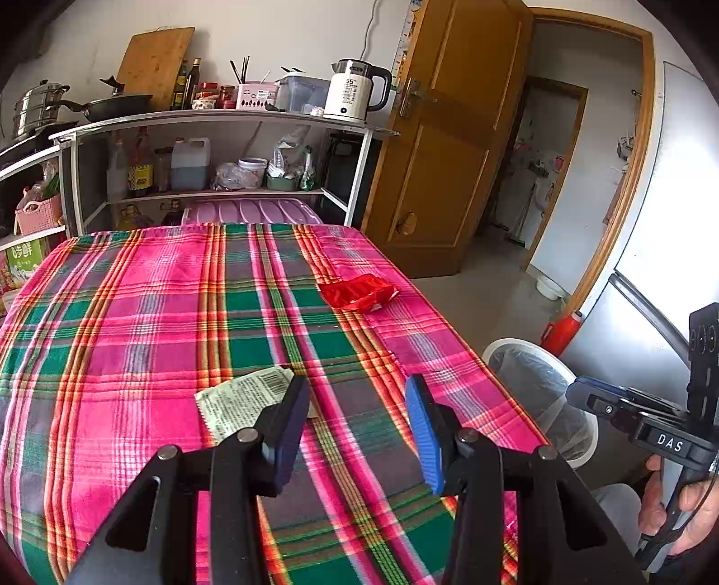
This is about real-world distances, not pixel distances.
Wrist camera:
Euclidean distance point [574, 449] to point [238, 113]: 109 cm.
Euclidean distance point [502, 116] to point [217, 467]: 171 cm.
Euclidean distance point [553, 119] to point [272, 442]: 364 cm.
